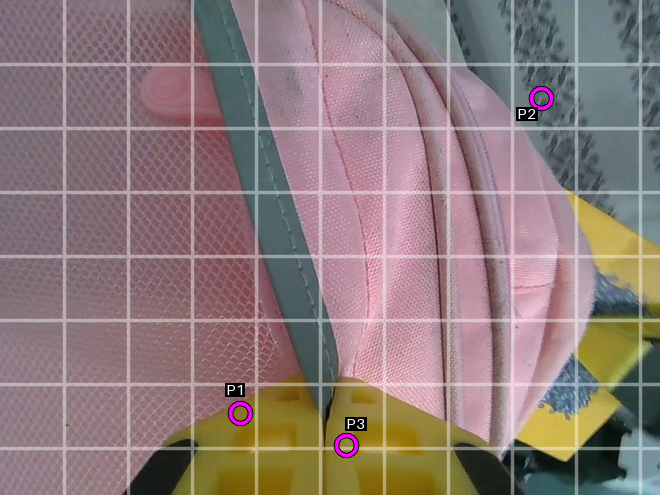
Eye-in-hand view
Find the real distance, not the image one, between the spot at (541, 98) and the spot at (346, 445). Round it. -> approximately 0.73 metres
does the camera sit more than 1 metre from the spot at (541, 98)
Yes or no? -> no
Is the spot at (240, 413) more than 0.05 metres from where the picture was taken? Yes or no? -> yes
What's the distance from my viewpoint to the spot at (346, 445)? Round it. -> approximately 0.06 metres
